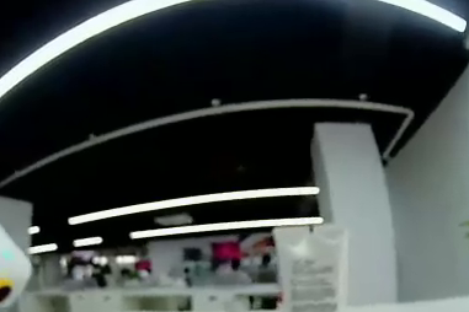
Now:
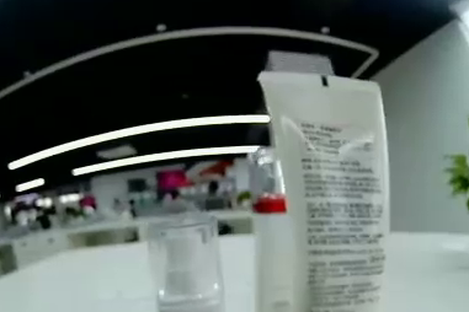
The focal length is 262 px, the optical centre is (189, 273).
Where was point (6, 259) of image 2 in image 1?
[59, 310]
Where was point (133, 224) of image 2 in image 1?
[187, 292]
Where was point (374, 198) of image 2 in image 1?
[331, 299]
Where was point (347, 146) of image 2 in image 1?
[317, 271]
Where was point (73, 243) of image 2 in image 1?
[127, 305]
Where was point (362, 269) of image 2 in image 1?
out of view
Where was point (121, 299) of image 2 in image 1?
out of view
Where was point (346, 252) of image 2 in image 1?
out of view
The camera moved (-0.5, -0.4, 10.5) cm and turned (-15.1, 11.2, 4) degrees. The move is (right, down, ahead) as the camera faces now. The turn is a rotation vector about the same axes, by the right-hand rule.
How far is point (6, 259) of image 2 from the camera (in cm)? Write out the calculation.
Match in image 1: (59, 310)
Lens distortion: too large to triangulate
Depth ≈ 256.9 cm
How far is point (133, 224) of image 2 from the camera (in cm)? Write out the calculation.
Match in image 1: (187, 292)
Lens distortion: small
Corrected for the turn = (187, 292) rotated by (15.1, -11.2, -4) degrees = (133, 224)
Parallax in x = 133 − 133 = 0 px, too small to triangulate
Depth ≈ 238.0 cm
